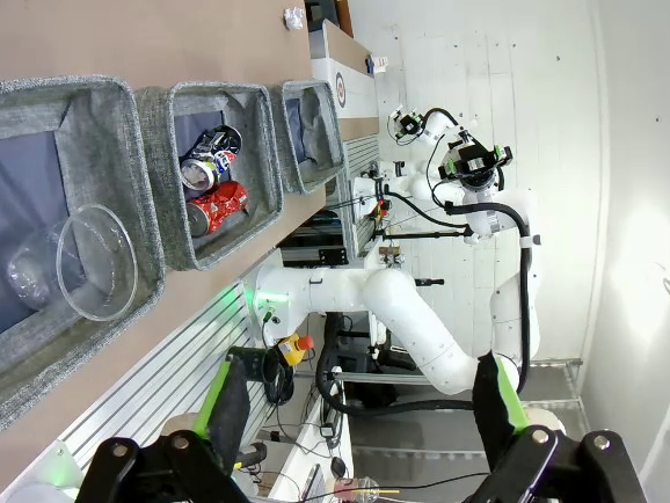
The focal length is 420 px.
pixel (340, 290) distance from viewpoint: 1.00m.
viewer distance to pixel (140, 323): 0.47m.
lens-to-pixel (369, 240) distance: 2.55m.
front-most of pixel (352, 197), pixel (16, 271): Pixel (16, 271).
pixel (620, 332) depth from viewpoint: 2.90m.
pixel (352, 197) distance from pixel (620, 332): 2.60m.
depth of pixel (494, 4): 3.17m.
